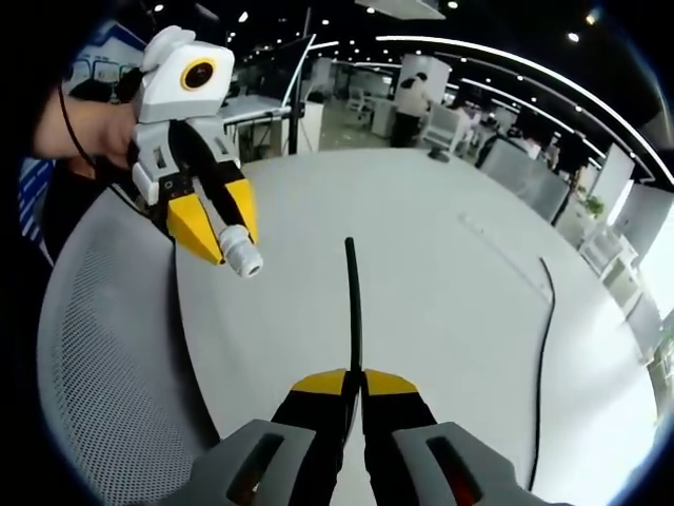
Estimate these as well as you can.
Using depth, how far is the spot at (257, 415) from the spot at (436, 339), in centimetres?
approximately 23 cm
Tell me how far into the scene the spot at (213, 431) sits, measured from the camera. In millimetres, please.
approximately 152 mm
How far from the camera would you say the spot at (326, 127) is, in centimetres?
approximately 377 cm
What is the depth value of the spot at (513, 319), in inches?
approximately 11 in
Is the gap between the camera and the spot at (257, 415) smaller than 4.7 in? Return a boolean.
false
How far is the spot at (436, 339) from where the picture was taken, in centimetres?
approximately 26 cm
